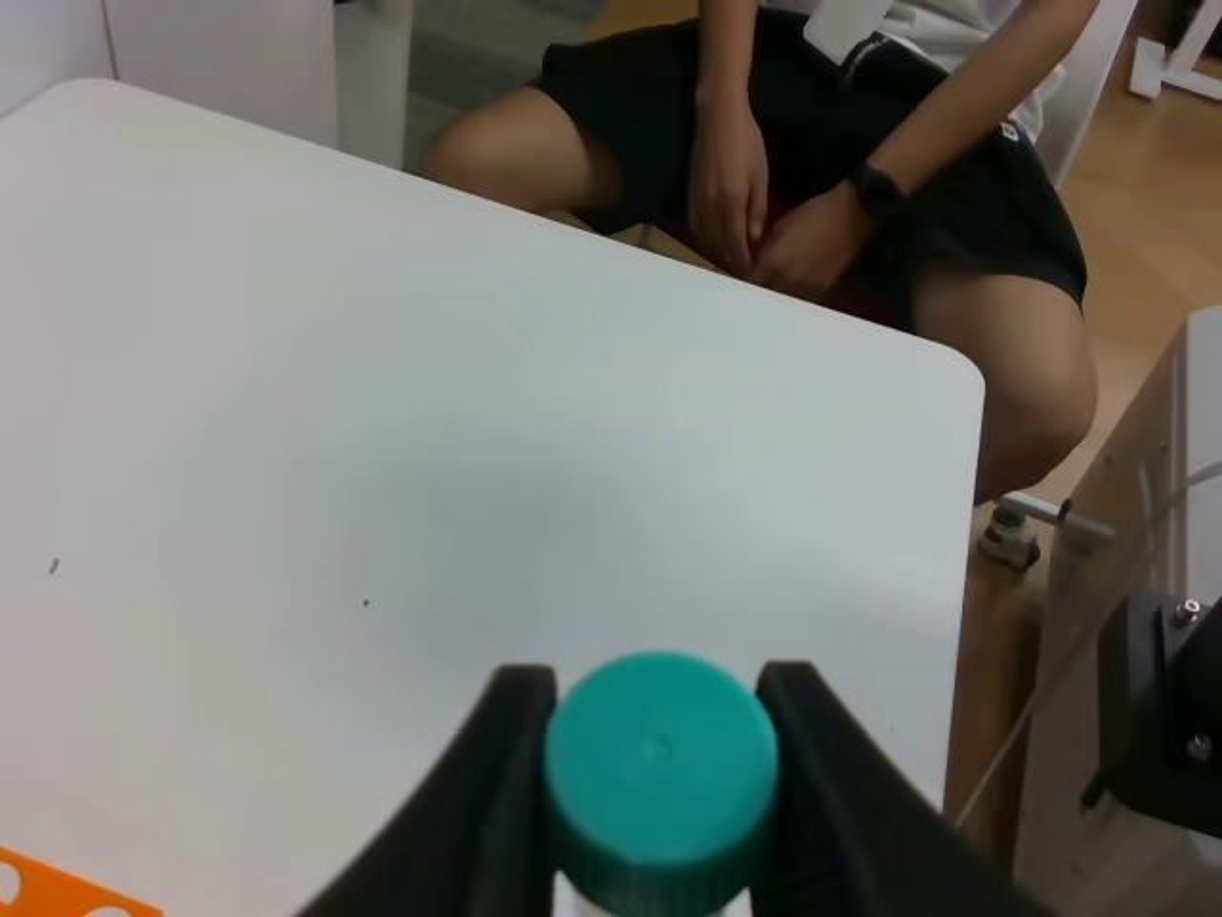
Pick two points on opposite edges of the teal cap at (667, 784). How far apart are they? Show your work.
True size ≈ 1.9 cm
Edges: (545, 784), (778, 784)
Size in pixels = 778 - 545 = 233 px
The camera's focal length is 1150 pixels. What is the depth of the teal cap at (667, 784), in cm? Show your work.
Depth = focal length × true size / size in pixels = 1150 × 1.9 / 233 = 9.4 cm
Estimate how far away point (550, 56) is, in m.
1.154
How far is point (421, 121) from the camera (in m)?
1.974
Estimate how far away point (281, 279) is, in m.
0.592
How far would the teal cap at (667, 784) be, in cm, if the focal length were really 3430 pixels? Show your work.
Depth = focal length × true size / size in pixels = 3430 × 1.9 / 233 = 28.0 cm
